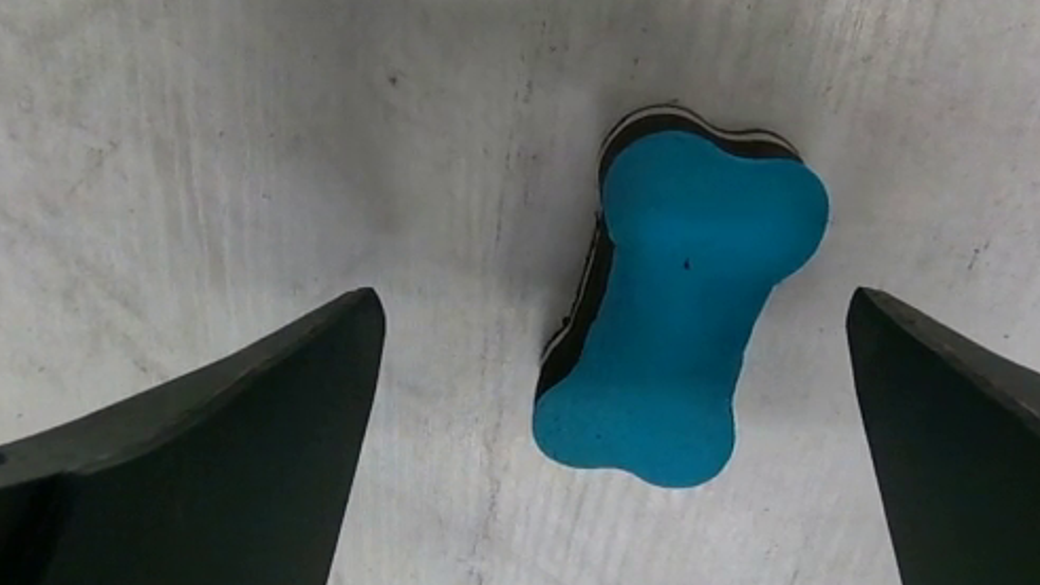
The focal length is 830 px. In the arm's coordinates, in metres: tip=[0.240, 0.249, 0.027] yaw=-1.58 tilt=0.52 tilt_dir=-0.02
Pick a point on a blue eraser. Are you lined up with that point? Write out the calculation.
Blue eraser: pixel (713, 216)
Going straight down, the gripper lands at: (612, 315)
Offset right in the image ≈ 0.018 m
Offset up in the image ≈ 0.019 m
Image right, in the arm's axes = (cos(yaw), sin(yaw)) = (cos(-1.58), sin(-1.58)) = (-0.009, -1.000)
Image up, in the arm's axes = (-sin(yaw), cos(yaw)) = (1.000, -0.009)
Move = offset right × image right + offset up × image up = 0.018 × (-0.009, -1.000) + 0.019 × (1.000, -0.009) = (0.019, -0.018) m
Target = tip + move = (0.240, 0.249) + (0.019, -0.018) = (0.259, 0.231) m
Length of the move = √(0.019² + (-0.018)²) = 0.026 m
Lined up (within 0.02 m)? 0.026 ≥ 0.02, so no
